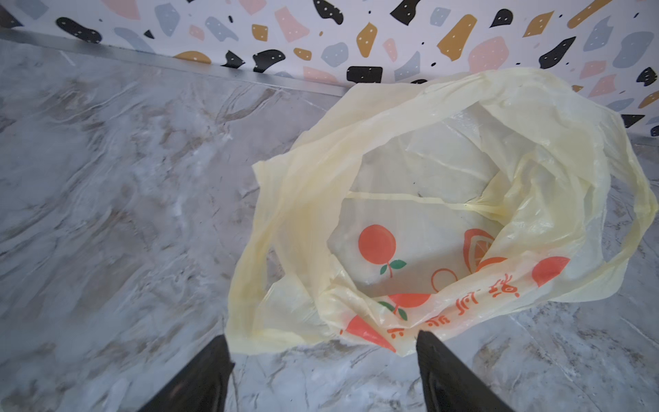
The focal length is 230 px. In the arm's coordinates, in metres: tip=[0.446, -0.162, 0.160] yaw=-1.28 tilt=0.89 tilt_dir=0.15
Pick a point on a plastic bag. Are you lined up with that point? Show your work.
Plastic bag: pixel (552, 143)
Going straight down, the gripper lands at: (301, 331)
Gap right in the image ≈ 0.239 m
Gap up in the image ≈ 0.160 m
Image right, in the arm's axes = (cos(yaw), sin(yaw)) = (cos(-1.28), sin(-1.28)) = (0.287, -0.958)
Image up, in the arm's axes = (-sin(yaw), cos(yaw)) = (0.958, 0.287)
Move = gap right * image right + gap up * image up = 0.239 * (0.287, -0.958) + 0.160 * (0.958, 0.287) = (0.222, -0.183) m
Target = tip + move = (0.446, -0.162) + (0.222, -0.183) = (0.668, -0.345) m
Length of the move = sqrt(0.222^2 + (-0.183)^2) = 0.288 m
Lined up (within 0.02 m)? 0.288 >= 0.02, so no
